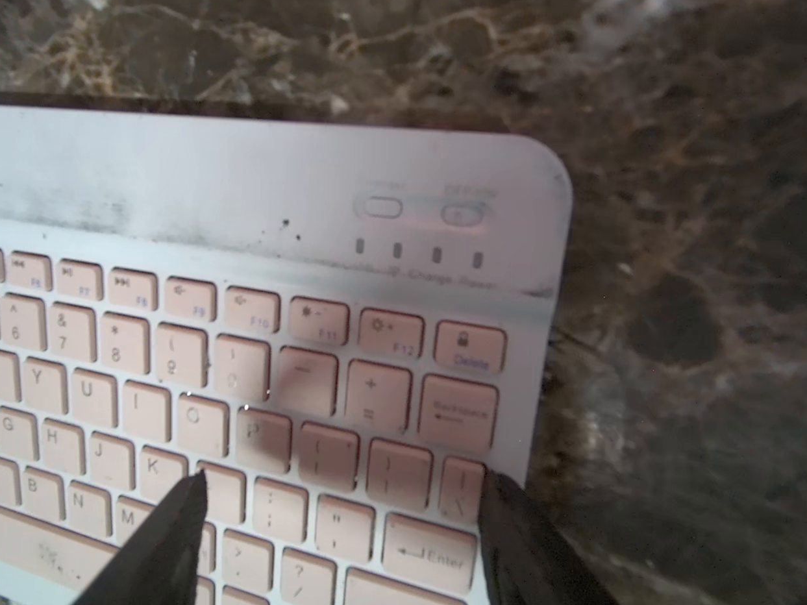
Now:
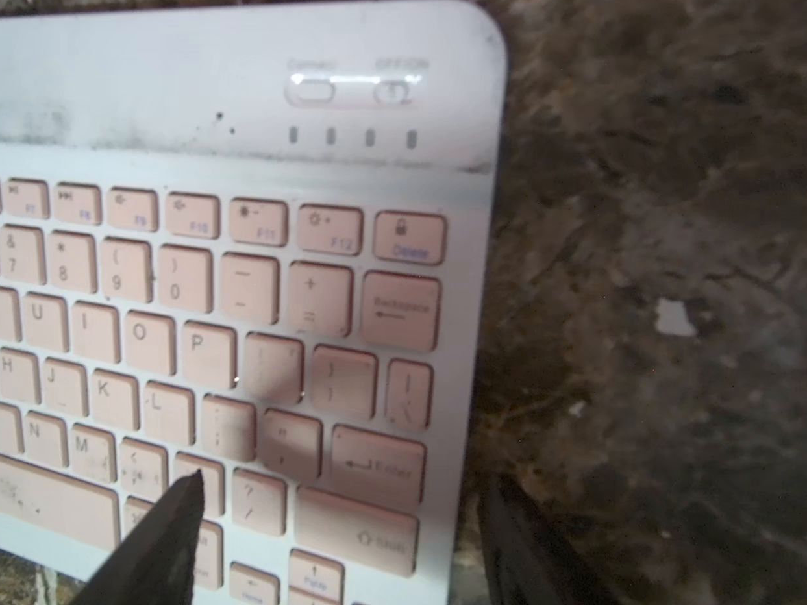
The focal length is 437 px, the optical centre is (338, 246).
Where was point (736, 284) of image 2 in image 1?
[567, 348]
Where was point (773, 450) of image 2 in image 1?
[612, 488]
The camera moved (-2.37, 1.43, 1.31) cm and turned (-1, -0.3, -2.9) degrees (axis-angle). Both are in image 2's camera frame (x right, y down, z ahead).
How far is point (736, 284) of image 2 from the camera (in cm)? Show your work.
Match in image 1: (567, 348)
Lens distortion: small
Corrected for the turn = (567, 348) rotated by (1, 0.3, 2.9) degrees = (564, 352)
Parallax in x = 564 - 736 = -172 px
Pixels from centre = 564 - 338 = 226 px
Depth = (focal length × move right - pixels from centre × move ahead) / parallax = (437 × (-2.37) - 226 × 1.31) / (-172) = (-1035.69 - 296.06) / (-172) = -1331.75 / (-172) = 7.7 cm
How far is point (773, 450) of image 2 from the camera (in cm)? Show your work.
Match in image 1: (612, 488)
Lens distortion: small, but non-square pixels can throw off triangulation
Depth by eye ≈ 8.0 cm
